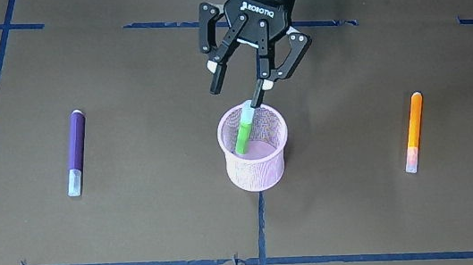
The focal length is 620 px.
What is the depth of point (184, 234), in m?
0.845
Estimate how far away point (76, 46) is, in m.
0.963
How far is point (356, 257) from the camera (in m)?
0.844
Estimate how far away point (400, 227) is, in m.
0.868
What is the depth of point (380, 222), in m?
0.861
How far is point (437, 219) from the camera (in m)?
0.875
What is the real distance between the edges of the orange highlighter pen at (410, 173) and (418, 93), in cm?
13.1
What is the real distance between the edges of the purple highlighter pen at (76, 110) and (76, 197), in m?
0.133
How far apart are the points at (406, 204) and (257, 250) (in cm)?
22.2
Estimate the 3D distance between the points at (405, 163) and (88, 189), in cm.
45.6
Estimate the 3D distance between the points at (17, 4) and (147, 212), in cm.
43.1
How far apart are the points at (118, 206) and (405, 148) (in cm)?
42.0
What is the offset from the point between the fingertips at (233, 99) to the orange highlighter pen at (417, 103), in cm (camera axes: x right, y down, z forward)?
25.8, -1.8, 17.4
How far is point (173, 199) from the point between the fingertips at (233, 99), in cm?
19.0
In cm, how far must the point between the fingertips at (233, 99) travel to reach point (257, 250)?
21.1
